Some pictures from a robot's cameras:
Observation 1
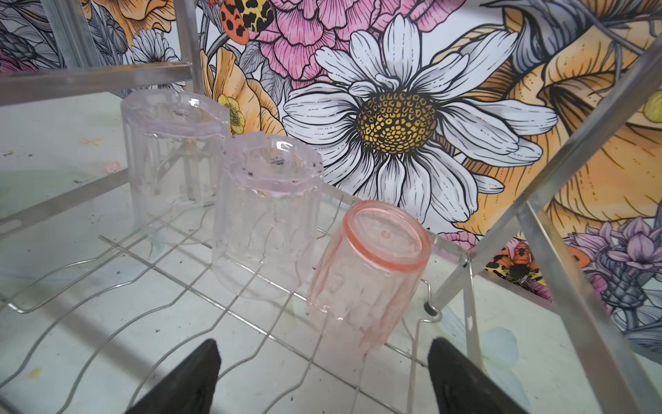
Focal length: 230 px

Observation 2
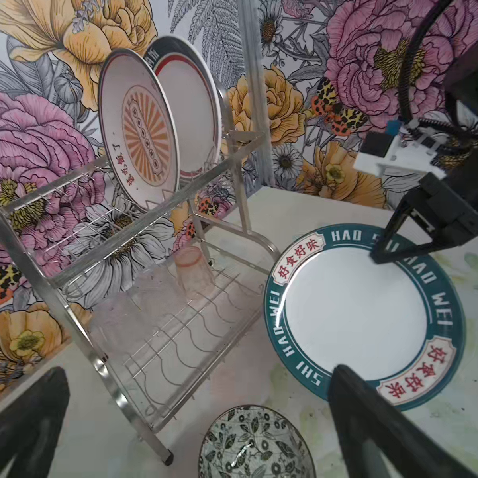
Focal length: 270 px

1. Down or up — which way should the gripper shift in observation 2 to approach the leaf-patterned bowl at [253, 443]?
Down.
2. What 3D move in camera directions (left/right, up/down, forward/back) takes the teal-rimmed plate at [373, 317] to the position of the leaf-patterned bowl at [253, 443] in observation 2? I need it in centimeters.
Left: 14.0 cm, down: 14.6 cm, forward: 0.8 cm.
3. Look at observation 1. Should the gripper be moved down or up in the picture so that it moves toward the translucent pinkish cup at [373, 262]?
Up.
